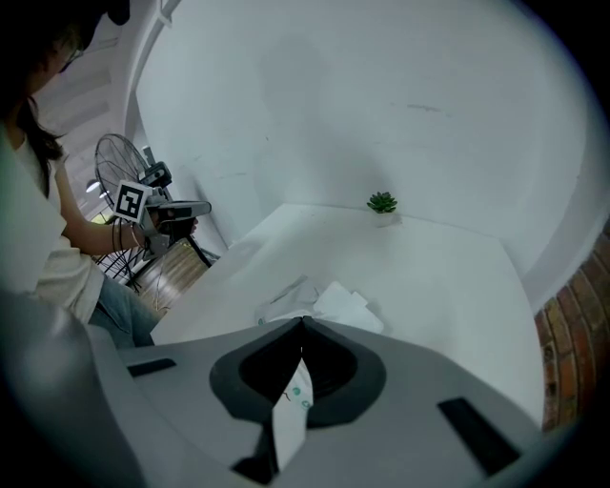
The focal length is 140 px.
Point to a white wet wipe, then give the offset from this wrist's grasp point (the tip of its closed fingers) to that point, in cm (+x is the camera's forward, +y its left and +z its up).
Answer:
(338, 302), offset (6.5, -4.9, -1.7)

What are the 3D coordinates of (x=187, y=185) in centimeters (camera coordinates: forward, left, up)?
(88.0, 90.5, 47.6)

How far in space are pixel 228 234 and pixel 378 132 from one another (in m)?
1.057

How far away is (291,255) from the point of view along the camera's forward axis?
0.330 metres

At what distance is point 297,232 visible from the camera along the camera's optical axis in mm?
399

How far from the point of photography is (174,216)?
22.5cm

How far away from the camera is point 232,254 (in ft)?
1.192

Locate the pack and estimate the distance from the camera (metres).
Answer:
(280,302), 0.199 metres

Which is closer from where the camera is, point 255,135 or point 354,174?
point 354,174

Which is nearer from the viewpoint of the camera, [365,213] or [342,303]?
[342,303]

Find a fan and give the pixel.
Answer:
[113,156]

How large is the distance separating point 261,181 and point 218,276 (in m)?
0.421

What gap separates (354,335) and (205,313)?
0.935 feet

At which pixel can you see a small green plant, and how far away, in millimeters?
(382, 203), 323 millimeters

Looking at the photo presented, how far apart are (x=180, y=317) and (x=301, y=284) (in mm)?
270

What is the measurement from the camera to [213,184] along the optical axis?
71.4 cm

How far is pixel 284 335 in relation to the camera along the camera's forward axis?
83 millimetres

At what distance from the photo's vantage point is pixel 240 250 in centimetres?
37.3

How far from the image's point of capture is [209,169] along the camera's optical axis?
0.652 m

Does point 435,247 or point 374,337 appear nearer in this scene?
point 374,337

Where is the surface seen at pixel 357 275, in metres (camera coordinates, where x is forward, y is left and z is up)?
(0.262, -0.101, -0.055)
